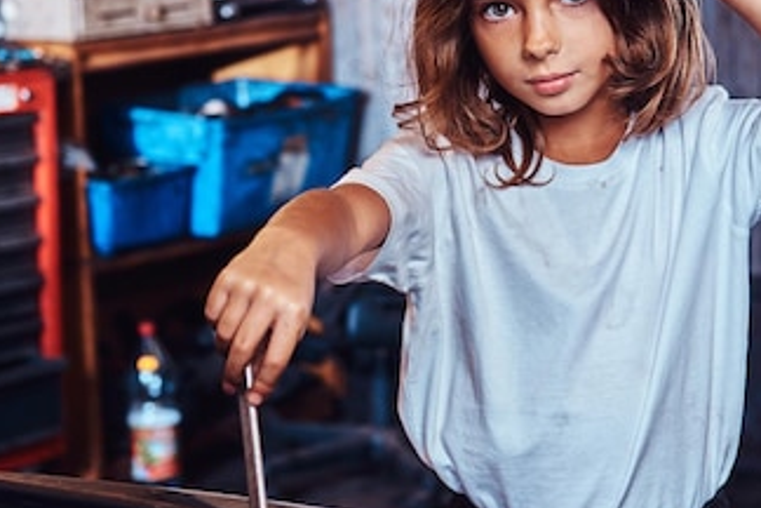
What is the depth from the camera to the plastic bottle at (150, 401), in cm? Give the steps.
Opposite edges: (153, 322), (153, 483)
Actual size parallel to the image plane ~ 38.7 cm
Size in the image = 483 - 322 = 161 px
Focal length ~ 1930 px
Distance = focal length * actual size / size in the image = 1930 * 38.7 / 161 = 463.9 cm
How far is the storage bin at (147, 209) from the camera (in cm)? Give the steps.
Opposite edges: (87, 208), (191, 208)
Actual size parallel to the image plane ~ 25.4 cm
Size in the image = 191 - 87 = 104 px
Distance = focal length * actual size / size in the image = 1930 * 25.4 / 104 = 471.4 cm
